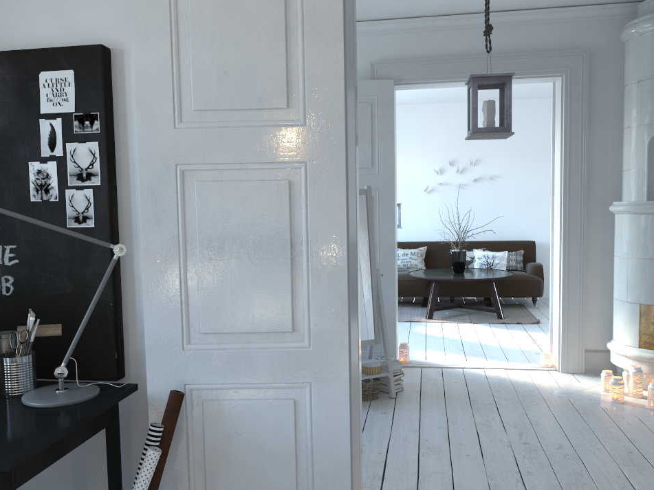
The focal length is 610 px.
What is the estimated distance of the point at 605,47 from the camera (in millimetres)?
4686

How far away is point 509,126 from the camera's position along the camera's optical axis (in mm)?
3230

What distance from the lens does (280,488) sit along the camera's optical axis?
6.60 ft

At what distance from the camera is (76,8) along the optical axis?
214cm

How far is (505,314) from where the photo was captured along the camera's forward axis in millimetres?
7432

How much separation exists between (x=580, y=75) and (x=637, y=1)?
631mm

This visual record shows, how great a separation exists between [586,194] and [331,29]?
344 centimetres

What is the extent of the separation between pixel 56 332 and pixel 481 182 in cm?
751

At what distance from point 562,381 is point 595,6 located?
2.81 m

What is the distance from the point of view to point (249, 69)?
1929 millimetres

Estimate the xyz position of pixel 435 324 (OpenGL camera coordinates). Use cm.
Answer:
(124, -90, -694)

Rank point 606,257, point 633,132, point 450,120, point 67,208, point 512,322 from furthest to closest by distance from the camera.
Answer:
1. point 450,120
2. point 512,322
3. point 606,257
4. point 633,132
5. point 67,208

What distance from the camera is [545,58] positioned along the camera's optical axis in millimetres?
4706

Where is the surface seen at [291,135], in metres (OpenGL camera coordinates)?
(-0.11, 0.35, -1.94)

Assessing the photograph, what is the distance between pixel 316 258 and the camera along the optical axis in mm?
1965

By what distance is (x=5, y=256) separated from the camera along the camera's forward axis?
2.18 metres

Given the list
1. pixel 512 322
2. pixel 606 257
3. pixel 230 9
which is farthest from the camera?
pixel 512 322

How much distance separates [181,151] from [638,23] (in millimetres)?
3673

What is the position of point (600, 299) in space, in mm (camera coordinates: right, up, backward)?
(2152, -428, -4804)

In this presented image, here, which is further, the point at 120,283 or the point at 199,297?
the point at 120,283

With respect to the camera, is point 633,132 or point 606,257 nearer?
point 633,132

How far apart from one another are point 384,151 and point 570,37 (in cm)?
165
